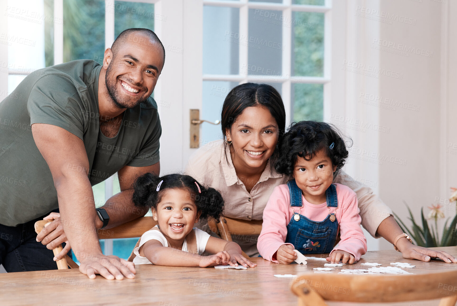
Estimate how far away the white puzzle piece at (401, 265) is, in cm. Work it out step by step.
Endpoints: (390, 264), (415, 266)
True size ≈ 6.2 cm
Size in pixels = √((415 − 390)² + (266 − 264)²) = 25 px
Focal length ≈ 1020 px
Depth = focal length × true size / size in pixels = 1020 × 6.2 / 25 = 253.0 cm
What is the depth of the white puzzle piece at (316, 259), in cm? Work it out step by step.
Endpoints: (305, 257), (326, 259)
True size ≈ 5.2 cm
Size in pixels = √((326 − 305)² + (259 − 257)²) = 21 px
Depth = focal length × true size / size in pixels = 1020 × 5.2 / 21 = 252.6 cm
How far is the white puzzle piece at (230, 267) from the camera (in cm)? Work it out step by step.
Endpoints: (214, 267), (246, 267)
True size ≈ 7.7 cm
Size in pixels = 246 − 214 = 32 px
Depth = focal length × true size / size in pixels = 1020 × 7.7 / 32 = 245.4 cm
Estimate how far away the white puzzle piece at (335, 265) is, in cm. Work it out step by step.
Endpoints: (324, 264), (344, 264)
True size ≈ 5.1 cm
Size in pixels = 344 − 324 = 20 px
Depth = focal length × true size / size in pixels = 1020 × 5.1 / 20 = 260.1 cm
